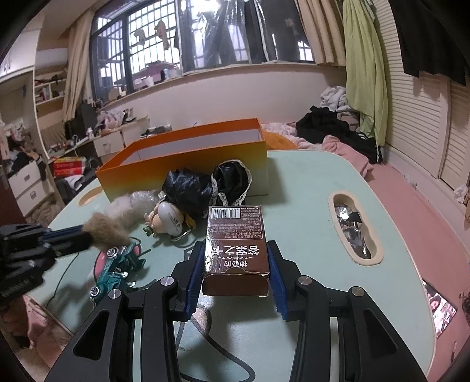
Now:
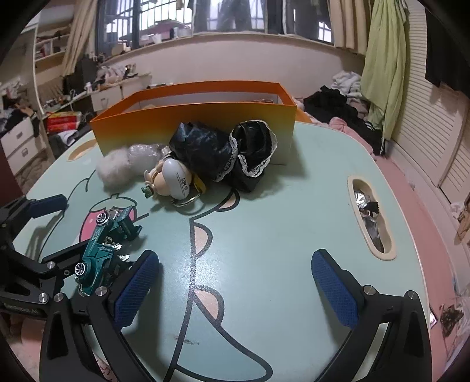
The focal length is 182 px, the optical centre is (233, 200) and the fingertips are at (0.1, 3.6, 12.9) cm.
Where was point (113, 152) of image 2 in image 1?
[117, 198]
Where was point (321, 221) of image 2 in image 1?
[302, 240]
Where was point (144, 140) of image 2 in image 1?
[143, 186]
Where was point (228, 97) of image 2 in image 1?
[210, 141]
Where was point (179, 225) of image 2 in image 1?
[176, 256]
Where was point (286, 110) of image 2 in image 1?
[258, 146]
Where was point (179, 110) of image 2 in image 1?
[168, 160]
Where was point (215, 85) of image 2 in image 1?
[199, 129]
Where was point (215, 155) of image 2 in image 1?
[198, 196]
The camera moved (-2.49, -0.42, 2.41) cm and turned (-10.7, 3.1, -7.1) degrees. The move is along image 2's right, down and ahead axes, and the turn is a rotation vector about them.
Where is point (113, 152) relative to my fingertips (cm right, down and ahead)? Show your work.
In image 1: (117, 198)
Lens distortion: too large to triangulate
Estimated depth ≈ 16.9 cm
Right of the camera ≈ -13.8 cm
Down from the camera ≈ -5.5 cm
Offset = (right, down, depth) − fingertips = (-13.8, -5.5, 16.9) − (0.1, 3.6, 12.9) = (-13.9, -9.1, 4.0) cm
Between the fingers? no
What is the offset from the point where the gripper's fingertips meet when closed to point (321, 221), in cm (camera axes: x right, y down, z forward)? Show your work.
In image 1: (302, 240)
Lens distortion: too large to triangulate
Estimated depth ≈ 14.3 cm
Right of the camera ≈ 7.6 cm
Down from the camera ≈ 1.8 cm
Offset = (right, down, depth) − fingertips = (7.6, 1.8, 14.3) − (0.1, 3.6, 12.9) = (7.5, -1.8, 1.4) cm
Between the fingers? no
